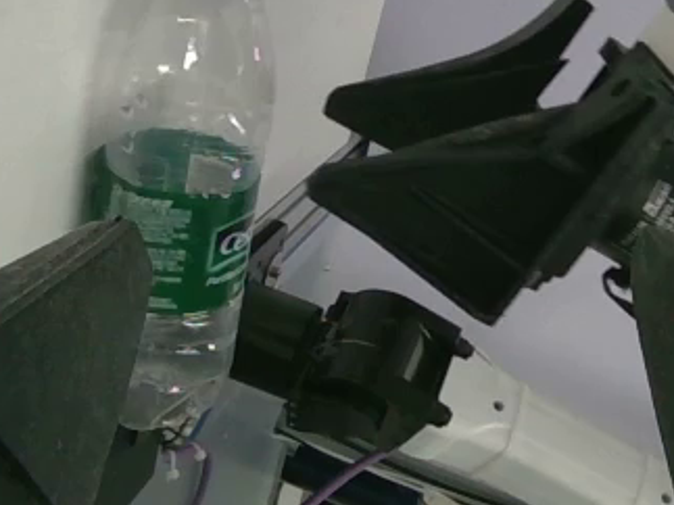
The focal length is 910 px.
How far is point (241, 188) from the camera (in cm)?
37.2
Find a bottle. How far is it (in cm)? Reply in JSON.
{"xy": [190, 113], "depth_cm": 35.0}
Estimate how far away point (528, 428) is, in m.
0.540
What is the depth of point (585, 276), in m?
0.845
